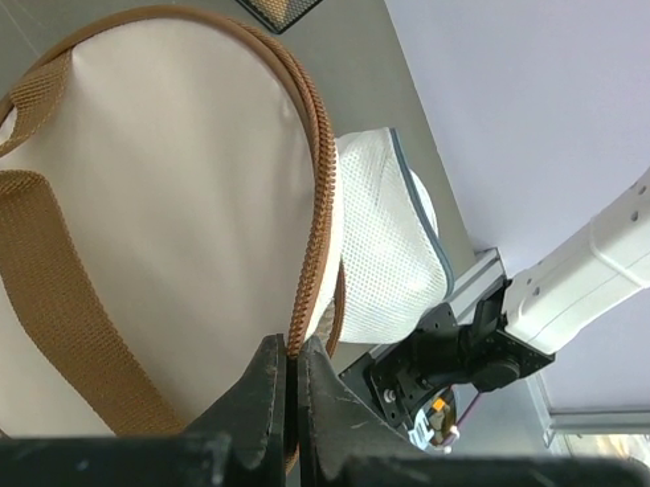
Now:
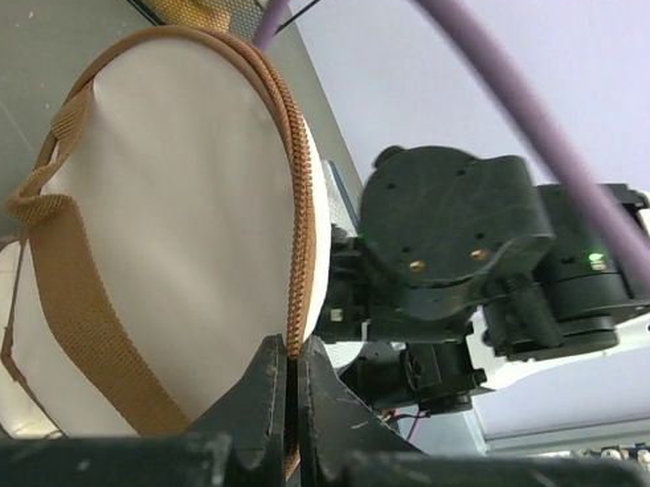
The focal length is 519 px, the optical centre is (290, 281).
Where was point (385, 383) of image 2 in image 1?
[445, 357]
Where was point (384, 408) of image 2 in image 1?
[440, 383]
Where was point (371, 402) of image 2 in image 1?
[426, 375]
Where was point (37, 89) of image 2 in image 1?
hidden
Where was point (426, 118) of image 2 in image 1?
[511, 67]
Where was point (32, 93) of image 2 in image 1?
hidden
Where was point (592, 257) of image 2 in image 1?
moved
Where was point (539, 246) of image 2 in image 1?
moved
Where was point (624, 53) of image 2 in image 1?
out of view
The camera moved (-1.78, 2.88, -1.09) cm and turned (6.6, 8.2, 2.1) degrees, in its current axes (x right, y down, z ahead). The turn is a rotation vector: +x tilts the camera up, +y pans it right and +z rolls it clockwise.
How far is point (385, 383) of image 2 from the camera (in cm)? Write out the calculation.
In image 1: (445, 357)
Lens distortion: small
Without the rotation = (445, 357) rotated by (-6.6, -8.2, -2.1) degrees = (373, 412)
Shift in y = 412 - 383 = 29 px
Pixels from centre = 412 - 281 = 131 px
Depth = (focal length * move down - pixels from centre * move ahead) / shift = (519 * 2.88 - 131 * (-1.09)) / 29 = (1494.72 - (-142.79)) / 29 = 1637.51 / 29 = 56.5 cm
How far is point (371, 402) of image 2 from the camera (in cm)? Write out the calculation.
In image 1: (426, 375)
Lens distortion: small
Without the rotation = (426, 375) rotated by (-6.6, -8.2, -2.1) degrees = (356, 431)
Shift in y = 431 - 402 = 29 px
Pixels from centre = 431 - 281 = 150 px
Depth = (focal length * move down - pixels from centre * move ahead) / shift = (519 * 2.88 - 150 * (-1.09)) / 29 = (1494.72 - (-163.5)) / 29 = 1658.22 / 29 = 57.2 cm
